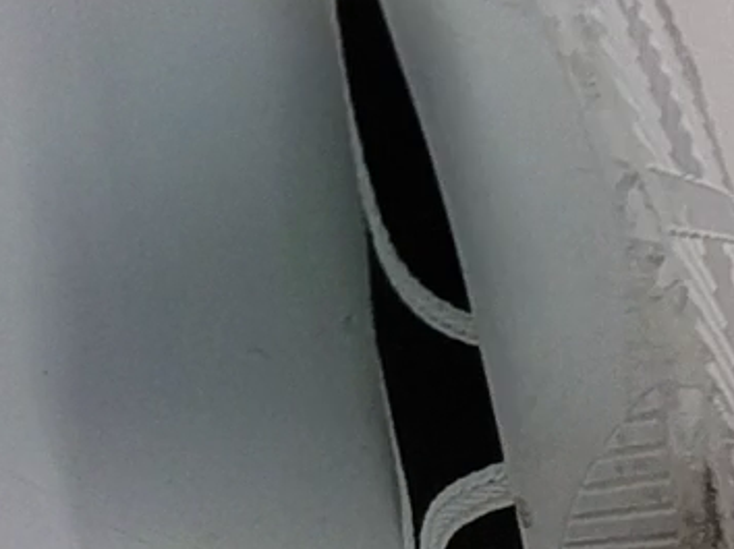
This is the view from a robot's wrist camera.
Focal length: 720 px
Q: Between the surface at (506, 189) and the surface at (15, 527), which is at greater depth? Answer in a sentence.
A: The surface at (15, 527) lies farther out.
Q: Length of the straight line joining the surface at (506, 189) and the surface at (189, 46)? Answer in a sentence.
A: It comes to 0.123 m.
Q: How far does the surface at (316, 30) lie from the point of view of this shot? Answer in a sentence.
A: The camera is 0.195 m from the surface at (316, 30).
Q: Depth-wise, the surface at (455, 487) or the surface at (189, 46): which comes first? Tell me briefly.
A: Looks like the surface at (455, 487).
Q: Find the real distance, not the image one, between the surface at (455, 487) and the surface at (316, 30). Answer in a sentence.
A: I get 0.129 m.
Q: I'm wondering how far the surface at (15, 527) is from the surface at (50, 241). Tell me briefly.
A: Best guess: 0.083 m.
